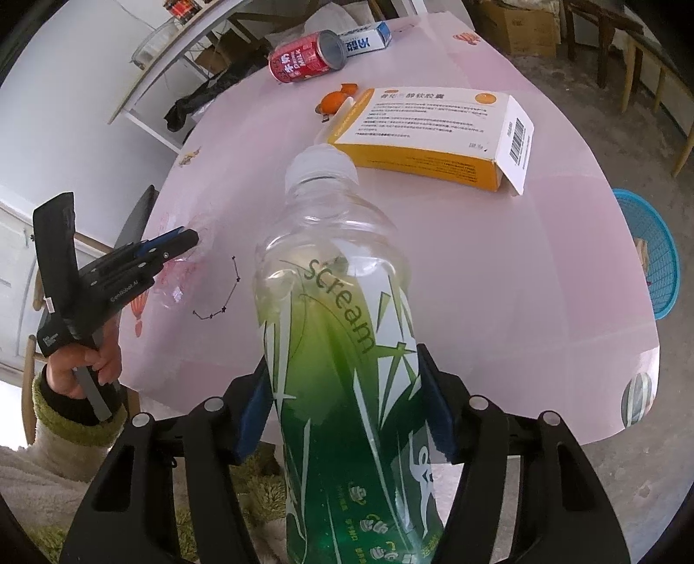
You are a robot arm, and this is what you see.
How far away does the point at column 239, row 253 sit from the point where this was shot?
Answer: 21.5 cm.
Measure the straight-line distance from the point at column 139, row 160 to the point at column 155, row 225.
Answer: 136.6 cm.
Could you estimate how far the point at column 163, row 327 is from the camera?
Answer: 24.4 cm.
